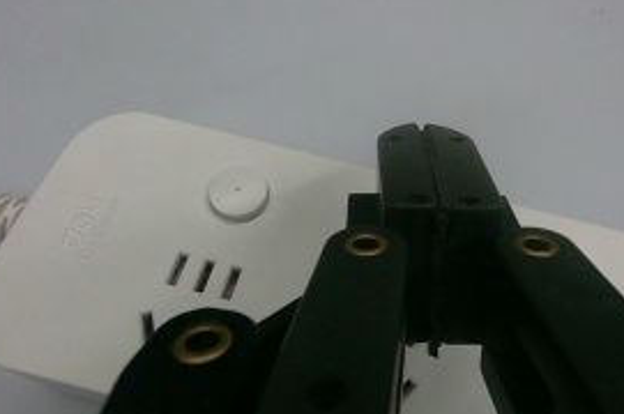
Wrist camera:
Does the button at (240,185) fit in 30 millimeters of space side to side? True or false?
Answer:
True.
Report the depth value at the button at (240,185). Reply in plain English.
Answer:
The distance from the camera to the button at (240,185) is 4.9 inches.
